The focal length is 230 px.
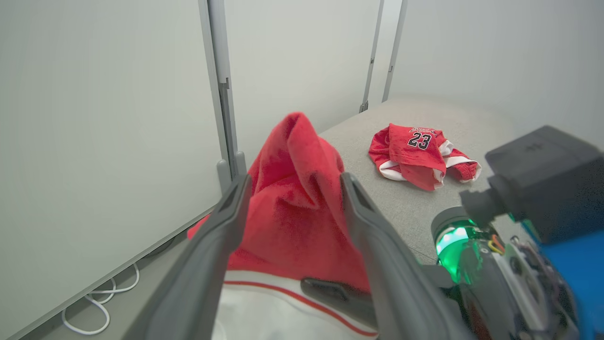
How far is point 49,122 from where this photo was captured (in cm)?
41.2

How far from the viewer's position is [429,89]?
1.301 m

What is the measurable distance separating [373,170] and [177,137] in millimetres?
530

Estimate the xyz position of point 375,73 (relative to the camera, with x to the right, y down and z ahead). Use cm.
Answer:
(47.7, -58.7, 149.2)

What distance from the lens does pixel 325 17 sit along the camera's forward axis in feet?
3.207

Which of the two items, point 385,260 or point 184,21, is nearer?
point 385,260

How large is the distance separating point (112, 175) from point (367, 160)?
608 millimetres

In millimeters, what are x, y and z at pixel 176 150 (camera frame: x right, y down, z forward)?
(-356, -36, 647)

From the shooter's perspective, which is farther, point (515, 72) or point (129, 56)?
point (515, 72)

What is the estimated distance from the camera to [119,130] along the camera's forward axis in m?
0.516

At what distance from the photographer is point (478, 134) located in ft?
2.431

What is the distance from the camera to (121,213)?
0.576 meters

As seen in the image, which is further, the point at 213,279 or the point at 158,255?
the point at 158,255

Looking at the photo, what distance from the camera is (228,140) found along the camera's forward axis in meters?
0.795

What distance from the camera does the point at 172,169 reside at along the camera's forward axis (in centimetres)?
65.6

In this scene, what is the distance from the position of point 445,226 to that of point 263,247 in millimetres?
132

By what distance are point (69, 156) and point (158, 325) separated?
0.608m

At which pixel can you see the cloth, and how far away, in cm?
(293, 207), 12.3 cm
